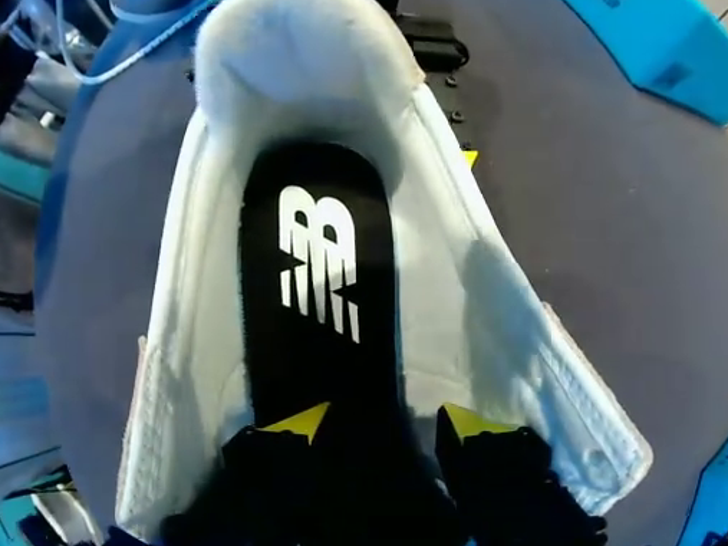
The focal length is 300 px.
1. Could you estimate how far the black insole located at <318, 270> is from the camera in centimetres? Answer in a sentence.
From the lens, the black insole located at <318, 270> is about 11.0 centimetres away.
2. How far from the camera would you say the spot at pixel <277, 119> is in centimetres? Answer in a sentence.
In this image, the depth of the spot at pixel <277, 119> is roughly 8.9 centimetres.
3. Judging by depth only, is the spot at pixel <391, 186> nearer to the viewer than the spot at pixel <178, 142>?
Yes
4. From this vantage point, how far off is the spot at pixel <405, 318> in centimetres? Answer in a sentence.
In this image, the depth of the spot at pixel <405, 318> is roughly 11.1 centimetres.
5. Depth reading at the spot at pixel <173, 141> in centimetres? Answer in a sentence.
The distance between the camera and the spot at pixel <173, 141> comes out to 17.1 centimetres.
6. What's the depth of the spot at pixel <442, 98> in this frame in centimetres? Answer in a sentence.
The distance between the camera and the spot at pixel <442, 98> comes out to 11.3 centimetres.
